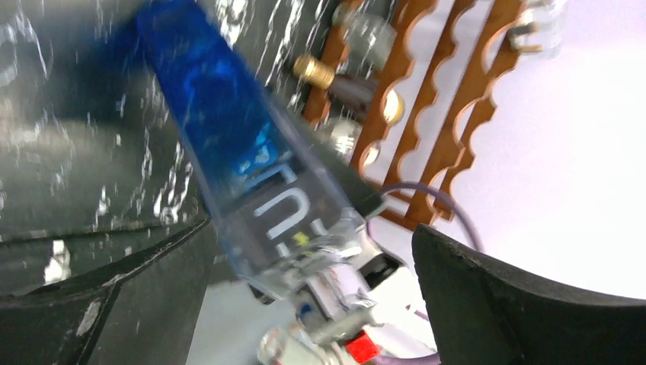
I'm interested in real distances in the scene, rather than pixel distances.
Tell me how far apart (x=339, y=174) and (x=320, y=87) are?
32.3 centimetres

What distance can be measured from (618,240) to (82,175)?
2.873 ft

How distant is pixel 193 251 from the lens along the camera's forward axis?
120mm

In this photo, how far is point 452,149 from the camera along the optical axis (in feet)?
1.446

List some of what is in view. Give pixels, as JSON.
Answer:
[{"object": "blue bottle", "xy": [228, 144]}]

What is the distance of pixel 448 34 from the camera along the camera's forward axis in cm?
62.9

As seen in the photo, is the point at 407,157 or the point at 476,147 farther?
the point at 476,147

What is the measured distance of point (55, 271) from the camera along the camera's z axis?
322 millimetres

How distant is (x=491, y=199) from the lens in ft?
2.412

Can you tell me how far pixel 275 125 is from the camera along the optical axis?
7.56 inches

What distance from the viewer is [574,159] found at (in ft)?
2.175

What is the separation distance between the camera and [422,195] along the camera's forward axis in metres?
0.461

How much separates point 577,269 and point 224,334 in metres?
0.720

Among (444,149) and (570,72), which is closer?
(444,149)

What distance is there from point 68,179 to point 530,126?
2.634 feet

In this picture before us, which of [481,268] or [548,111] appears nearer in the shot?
[481,268]

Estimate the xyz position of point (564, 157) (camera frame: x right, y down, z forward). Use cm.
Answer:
(50.9, -6.0, 67.1)

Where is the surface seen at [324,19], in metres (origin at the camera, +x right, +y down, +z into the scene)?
(0.012, -0.258, 0.506)
